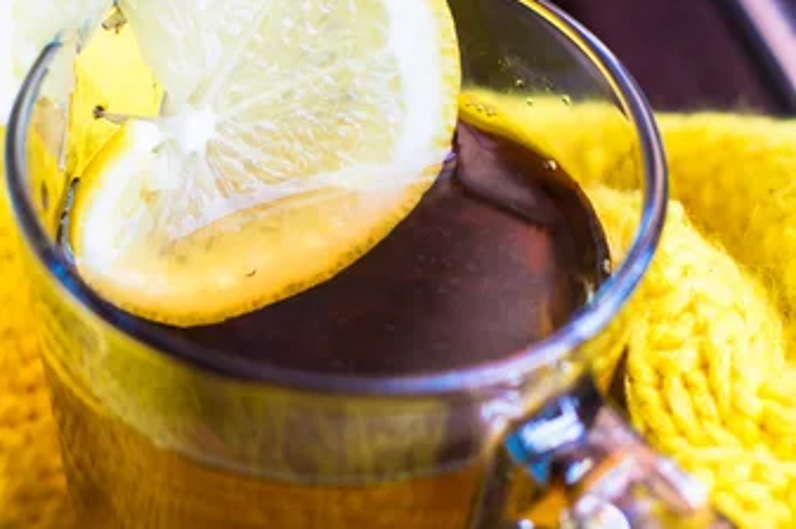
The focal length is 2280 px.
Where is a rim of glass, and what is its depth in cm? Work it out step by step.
Pixel: (383, 383)
Edge pixels: (53, 275), (662, 213)
Size in the image = sqrt((662 - 53)^2 + (275 - 213)^2) = 612 px
Actual size: about 7.5 cm
Distance from the camera = focal length * actual size / size in the image = 2280 * 7.5 / 612 = 27.9 cm
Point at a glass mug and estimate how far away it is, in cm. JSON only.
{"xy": [405, 447], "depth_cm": 27.9}
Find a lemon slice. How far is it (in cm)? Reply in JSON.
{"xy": [230, 76], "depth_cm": 31.3}
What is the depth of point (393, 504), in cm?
29.1
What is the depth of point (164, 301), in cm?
29.9
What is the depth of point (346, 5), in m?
0.31
